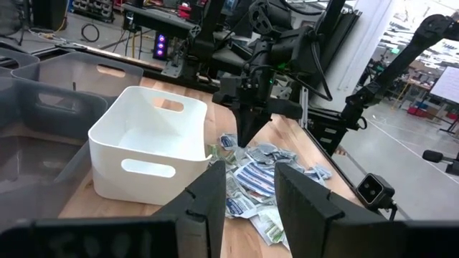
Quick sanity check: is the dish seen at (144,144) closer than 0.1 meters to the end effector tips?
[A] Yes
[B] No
B

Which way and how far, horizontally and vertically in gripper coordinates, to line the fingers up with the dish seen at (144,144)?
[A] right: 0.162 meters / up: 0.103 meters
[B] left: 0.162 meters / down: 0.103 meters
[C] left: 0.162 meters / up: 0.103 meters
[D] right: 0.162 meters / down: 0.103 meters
B

